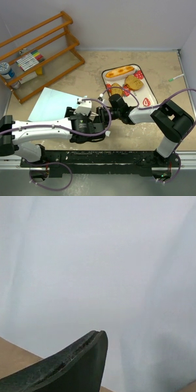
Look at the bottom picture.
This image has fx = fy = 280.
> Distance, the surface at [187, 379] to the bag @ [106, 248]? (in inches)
Best guess: 4.6in.
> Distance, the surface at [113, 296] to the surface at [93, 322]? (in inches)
Best guess: 1.1in.
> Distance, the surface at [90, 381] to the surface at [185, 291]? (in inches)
Best guess: 3.3in.
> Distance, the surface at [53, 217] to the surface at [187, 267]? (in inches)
Best guess: 5.5in.
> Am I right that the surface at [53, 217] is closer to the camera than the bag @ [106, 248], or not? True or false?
False
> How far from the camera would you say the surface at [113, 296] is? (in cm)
Depth: 21.9cm.
